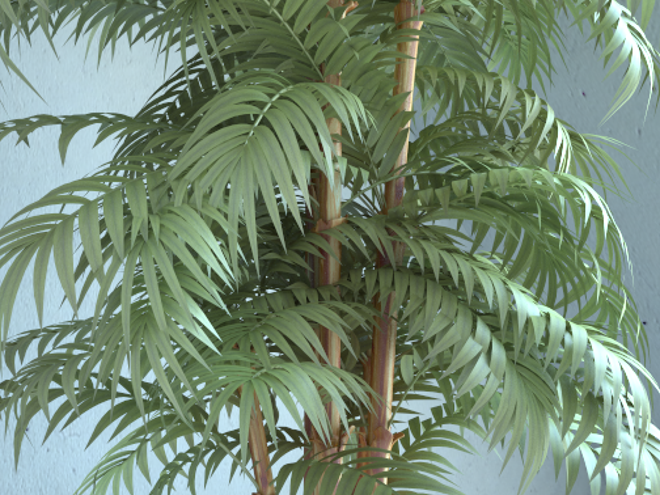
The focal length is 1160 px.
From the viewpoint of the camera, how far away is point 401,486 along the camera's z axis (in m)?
1.20

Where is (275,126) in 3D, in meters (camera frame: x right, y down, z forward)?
(-0.05, -0.11, 1.08)

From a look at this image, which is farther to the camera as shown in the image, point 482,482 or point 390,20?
point 482,482

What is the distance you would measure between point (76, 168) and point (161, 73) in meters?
0.28

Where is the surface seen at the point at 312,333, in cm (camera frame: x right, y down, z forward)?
(-2, 8, 114)

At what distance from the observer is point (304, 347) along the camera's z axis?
111 centimetres

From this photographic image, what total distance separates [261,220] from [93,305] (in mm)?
1112

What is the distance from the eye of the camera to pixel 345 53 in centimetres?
127

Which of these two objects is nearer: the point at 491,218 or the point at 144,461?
the point at 491,218

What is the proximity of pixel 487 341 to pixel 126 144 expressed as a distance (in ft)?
1.93

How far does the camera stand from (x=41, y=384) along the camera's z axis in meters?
1.13

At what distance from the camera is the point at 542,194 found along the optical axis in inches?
55.1

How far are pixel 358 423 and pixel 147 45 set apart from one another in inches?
50.5

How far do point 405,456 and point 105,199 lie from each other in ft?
1.83

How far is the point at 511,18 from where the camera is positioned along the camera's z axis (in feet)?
5.23

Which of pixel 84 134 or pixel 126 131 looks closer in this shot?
pixel 126 131

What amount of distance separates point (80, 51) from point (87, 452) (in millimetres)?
809

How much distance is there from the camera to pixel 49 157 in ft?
7.45

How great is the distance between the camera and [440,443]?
55.7 inches

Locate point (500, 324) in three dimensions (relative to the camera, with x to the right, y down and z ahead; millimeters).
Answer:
(171, 77, 1191)

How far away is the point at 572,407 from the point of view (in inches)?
46.0

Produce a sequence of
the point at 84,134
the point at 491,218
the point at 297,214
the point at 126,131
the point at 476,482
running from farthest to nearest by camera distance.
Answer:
the point at 476,482, the point at 84,134, the point at 491,218, the point at 126,131, the point at 297,214

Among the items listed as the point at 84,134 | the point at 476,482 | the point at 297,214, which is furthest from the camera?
the point at 476,482
